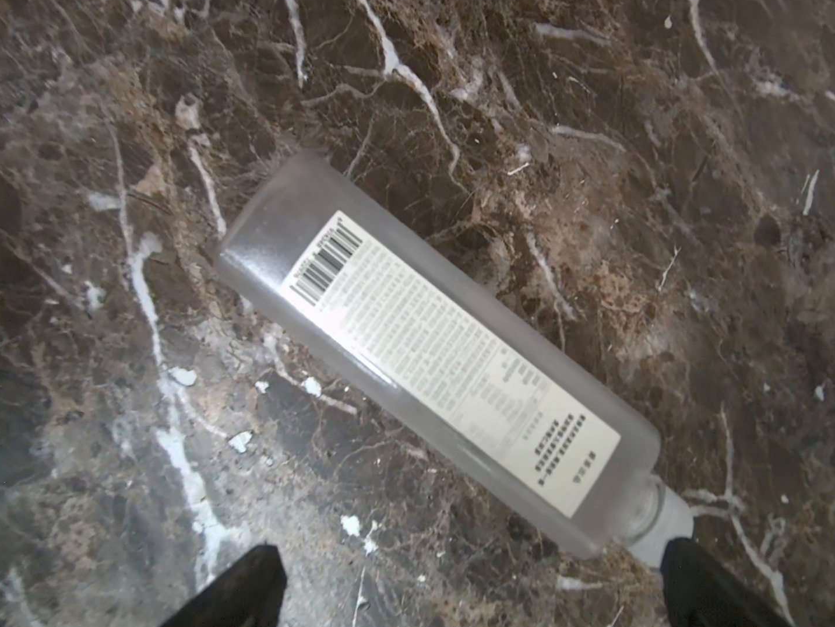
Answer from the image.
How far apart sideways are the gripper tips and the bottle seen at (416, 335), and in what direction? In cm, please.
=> left by 1.8 cm
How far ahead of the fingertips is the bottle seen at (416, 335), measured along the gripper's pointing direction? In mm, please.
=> about 62 mm
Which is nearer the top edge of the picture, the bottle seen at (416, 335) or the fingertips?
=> the bottle seen at (416, 335)
